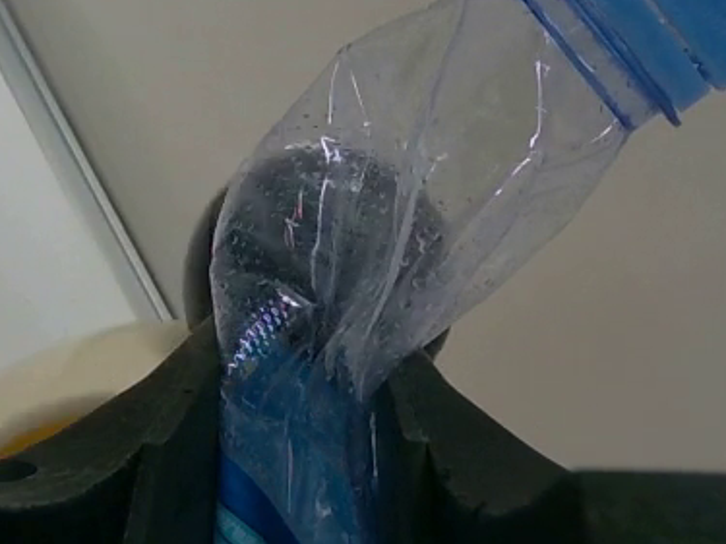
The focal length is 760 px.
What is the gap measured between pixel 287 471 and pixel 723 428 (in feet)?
1.336

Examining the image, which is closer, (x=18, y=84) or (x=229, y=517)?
(x=229, y=517)

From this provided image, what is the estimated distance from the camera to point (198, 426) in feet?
0.341

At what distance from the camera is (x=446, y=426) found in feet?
0.300

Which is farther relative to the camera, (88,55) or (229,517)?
(88,55)

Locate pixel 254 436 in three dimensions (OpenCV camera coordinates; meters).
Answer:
(-0.016, 0.023, 0.109)

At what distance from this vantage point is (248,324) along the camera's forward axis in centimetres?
11.5

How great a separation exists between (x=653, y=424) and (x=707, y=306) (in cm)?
8.0

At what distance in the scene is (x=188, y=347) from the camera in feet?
0.403

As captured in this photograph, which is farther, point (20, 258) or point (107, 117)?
point (107, 117)

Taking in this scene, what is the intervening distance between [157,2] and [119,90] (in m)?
0.084

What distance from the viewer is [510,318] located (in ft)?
1.629

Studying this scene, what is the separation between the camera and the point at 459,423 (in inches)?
3.64

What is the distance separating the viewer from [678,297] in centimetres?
44.5

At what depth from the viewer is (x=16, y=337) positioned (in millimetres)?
525

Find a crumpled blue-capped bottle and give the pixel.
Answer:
(473, 146)

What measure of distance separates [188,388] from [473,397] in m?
0.434

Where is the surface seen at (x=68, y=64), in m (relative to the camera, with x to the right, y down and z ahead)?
(-0.261, -0.183, 0.654)
